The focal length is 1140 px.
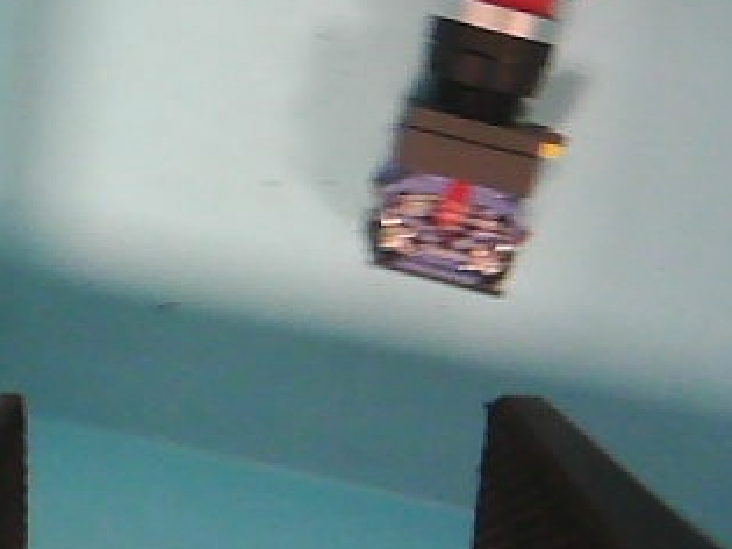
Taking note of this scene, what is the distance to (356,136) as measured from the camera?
0.292m

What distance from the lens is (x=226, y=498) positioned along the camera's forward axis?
284 mm

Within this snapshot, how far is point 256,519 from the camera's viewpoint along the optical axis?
0.279 meters

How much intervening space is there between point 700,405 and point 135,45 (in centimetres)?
17.2

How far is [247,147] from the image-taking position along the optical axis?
0.957ft

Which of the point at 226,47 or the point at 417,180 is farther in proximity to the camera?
the point at 226,47

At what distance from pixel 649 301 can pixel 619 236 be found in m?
0.018

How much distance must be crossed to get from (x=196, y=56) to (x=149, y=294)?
0.207 feet

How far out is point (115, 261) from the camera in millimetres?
296

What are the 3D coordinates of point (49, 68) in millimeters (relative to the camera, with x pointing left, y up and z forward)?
(81, 53, 287)

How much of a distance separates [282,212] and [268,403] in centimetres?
5.1

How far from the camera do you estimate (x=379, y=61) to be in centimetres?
28.9

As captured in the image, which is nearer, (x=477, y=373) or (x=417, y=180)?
(x=417, y=180)

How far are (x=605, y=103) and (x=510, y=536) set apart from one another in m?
0.200

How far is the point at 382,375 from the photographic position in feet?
0.994

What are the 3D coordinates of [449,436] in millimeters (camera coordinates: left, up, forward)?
(-21, -42, 307)

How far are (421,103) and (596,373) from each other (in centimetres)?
8.8

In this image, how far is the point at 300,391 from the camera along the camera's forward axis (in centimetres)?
30.3

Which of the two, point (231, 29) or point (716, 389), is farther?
point (716, 389)

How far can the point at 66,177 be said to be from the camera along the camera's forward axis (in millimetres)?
292

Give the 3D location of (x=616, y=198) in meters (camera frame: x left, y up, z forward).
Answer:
(-0.063, 0.019, 0.297)
